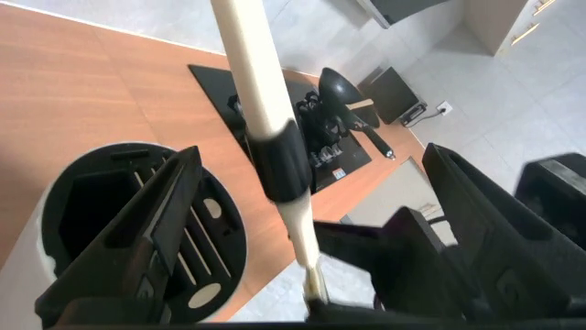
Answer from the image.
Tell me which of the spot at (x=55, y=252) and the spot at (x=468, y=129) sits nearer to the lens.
The spot at (x=55, y=252).

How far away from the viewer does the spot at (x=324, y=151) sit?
Roughly 867 mm.

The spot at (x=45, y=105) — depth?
Roughly 406 mm.

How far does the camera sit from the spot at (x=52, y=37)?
Roughly 483 mm.

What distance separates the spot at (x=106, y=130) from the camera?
Roughly 456 mm.

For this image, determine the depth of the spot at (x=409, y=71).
Roughly 1990 mm.

